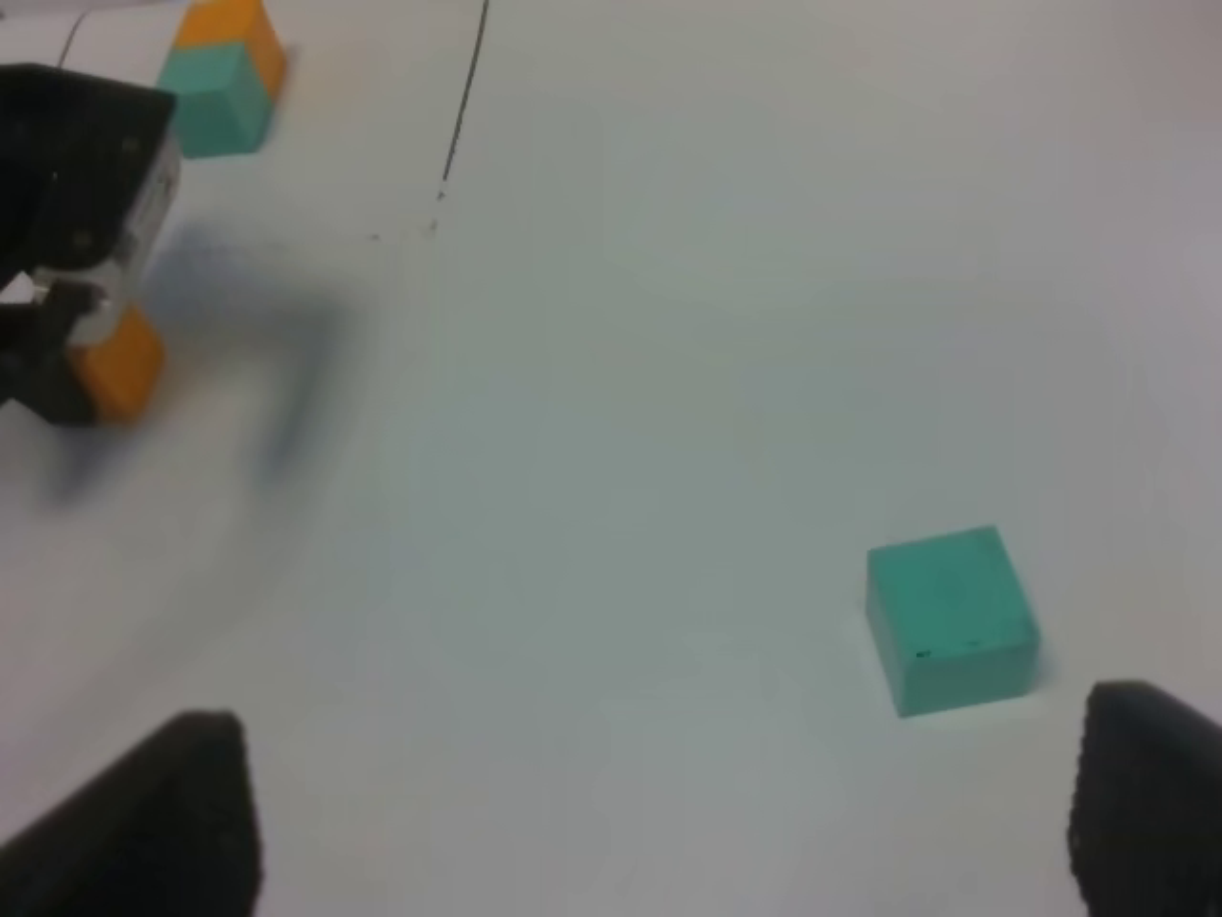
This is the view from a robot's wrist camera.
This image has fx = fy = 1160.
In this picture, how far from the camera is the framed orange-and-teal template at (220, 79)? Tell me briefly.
It's about 58.5cm away.
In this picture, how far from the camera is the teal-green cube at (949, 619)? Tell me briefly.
It's about 34.9cm away.
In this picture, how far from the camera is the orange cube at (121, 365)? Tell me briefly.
It's about 48.7cm away.
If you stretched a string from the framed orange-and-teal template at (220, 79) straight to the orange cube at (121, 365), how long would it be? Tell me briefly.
My estimate is 17.9cm.
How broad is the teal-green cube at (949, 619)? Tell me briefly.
Somewhere near 4.8cm.
